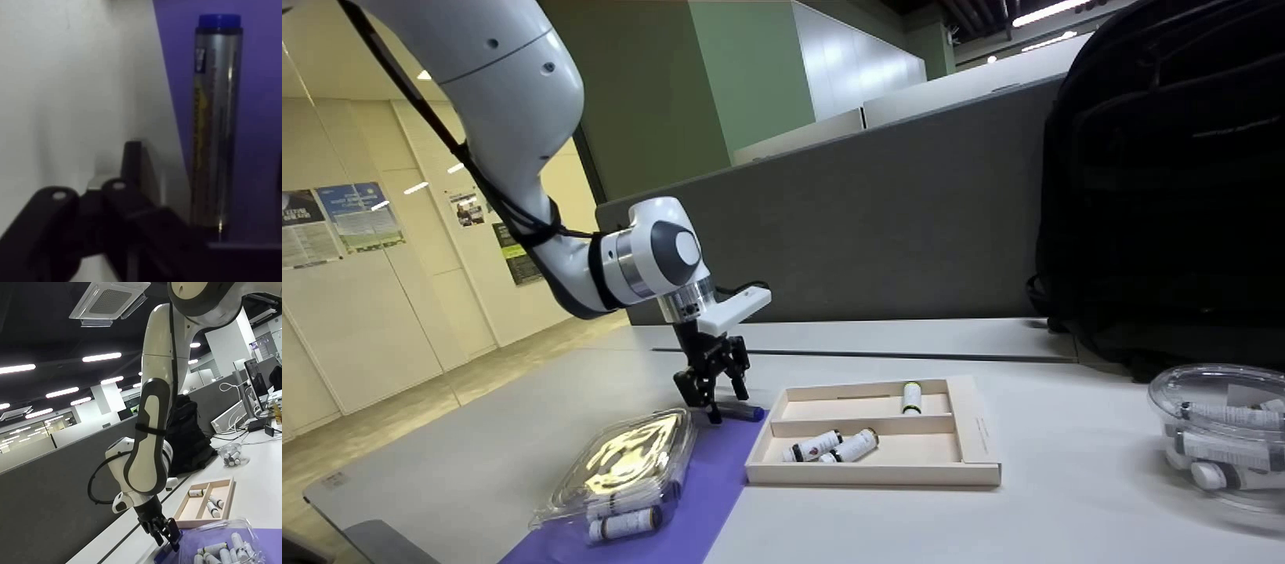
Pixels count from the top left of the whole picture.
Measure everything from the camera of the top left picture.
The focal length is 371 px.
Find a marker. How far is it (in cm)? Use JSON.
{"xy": [217, 130], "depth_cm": 15.0}
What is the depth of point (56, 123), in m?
0.170
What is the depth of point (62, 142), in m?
0.172
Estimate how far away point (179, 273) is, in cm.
7.6
